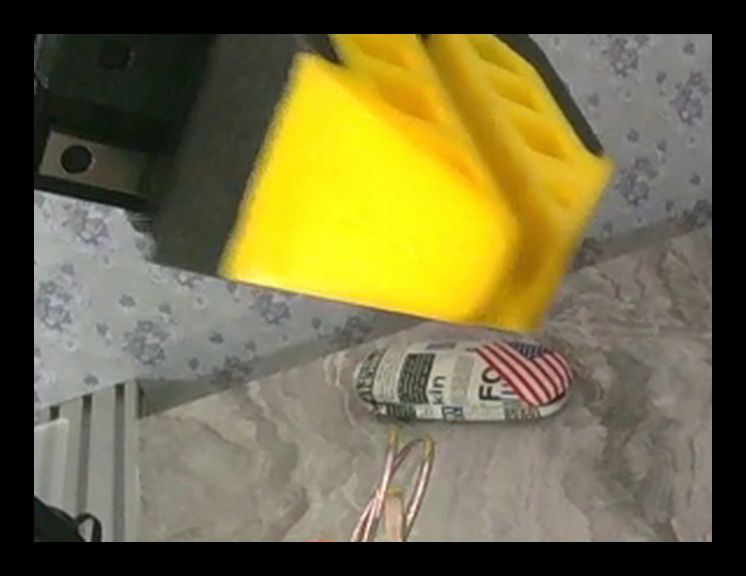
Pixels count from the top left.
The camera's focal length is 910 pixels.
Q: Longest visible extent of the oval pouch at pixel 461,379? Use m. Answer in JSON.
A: {"value_m": 0.160}
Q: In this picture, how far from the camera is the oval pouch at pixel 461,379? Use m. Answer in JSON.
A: {"value_m": 0.653}
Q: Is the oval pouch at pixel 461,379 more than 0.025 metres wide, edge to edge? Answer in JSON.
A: {"value": true}
